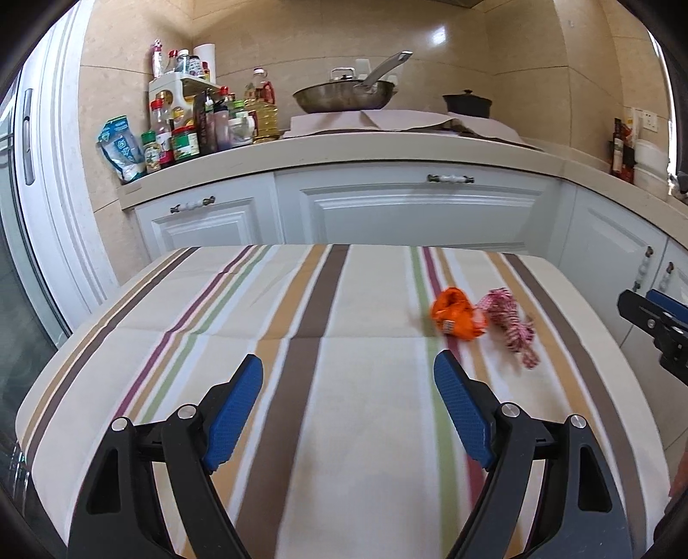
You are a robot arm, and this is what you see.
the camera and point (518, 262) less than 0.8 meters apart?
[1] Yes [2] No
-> 1
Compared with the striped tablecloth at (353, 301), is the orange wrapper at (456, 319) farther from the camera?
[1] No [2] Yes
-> 1
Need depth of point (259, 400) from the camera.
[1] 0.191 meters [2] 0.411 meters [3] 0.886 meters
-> 1
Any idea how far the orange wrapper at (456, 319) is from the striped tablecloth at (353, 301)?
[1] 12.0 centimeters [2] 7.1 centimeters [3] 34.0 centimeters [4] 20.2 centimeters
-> 1
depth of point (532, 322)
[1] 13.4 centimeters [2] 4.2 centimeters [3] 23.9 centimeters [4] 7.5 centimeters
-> 3
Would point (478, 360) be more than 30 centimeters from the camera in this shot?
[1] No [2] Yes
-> 1
